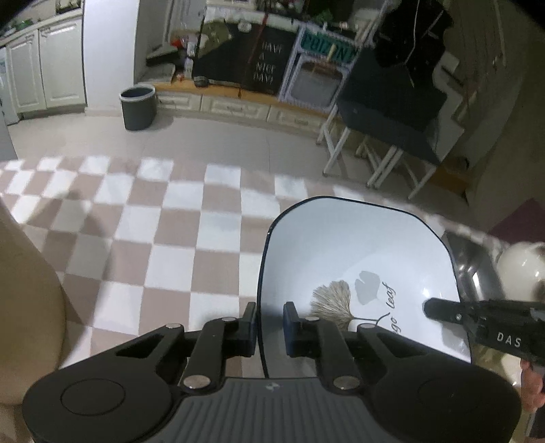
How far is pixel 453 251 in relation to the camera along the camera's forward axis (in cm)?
29.8

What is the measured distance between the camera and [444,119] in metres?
1.518

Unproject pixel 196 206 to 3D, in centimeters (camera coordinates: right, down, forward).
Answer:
(-7.4, -4.2, 24.3)

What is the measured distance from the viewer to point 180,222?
9.01 inches

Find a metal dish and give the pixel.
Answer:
[477,266]

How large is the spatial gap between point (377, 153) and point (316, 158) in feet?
1.563

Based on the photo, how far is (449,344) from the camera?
16.3 cm

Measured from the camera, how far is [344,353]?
0.074m

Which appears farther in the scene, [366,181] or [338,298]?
[366,181]

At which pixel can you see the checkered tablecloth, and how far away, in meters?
(153,239), 0.212 meters

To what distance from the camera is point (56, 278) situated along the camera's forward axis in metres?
0.154

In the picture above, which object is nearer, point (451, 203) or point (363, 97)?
point (363, 97)

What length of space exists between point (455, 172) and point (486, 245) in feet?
7.895

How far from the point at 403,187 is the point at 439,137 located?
1.959 feet

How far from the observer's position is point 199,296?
19.7 cm

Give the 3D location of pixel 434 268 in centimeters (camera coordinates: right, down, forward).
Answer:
(13.9, 1.7, 18.6)

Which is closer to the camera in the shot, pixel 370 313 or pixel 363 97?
pixel 370 313

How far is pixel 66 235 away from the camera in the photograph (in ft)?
0.607

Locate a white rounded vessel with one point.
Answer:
[521, 269]

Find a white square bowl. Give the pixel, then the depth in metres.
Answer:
[358, 256], 0.191 metres

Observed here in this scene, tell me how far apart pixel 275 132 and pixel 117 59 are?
1.286 meters
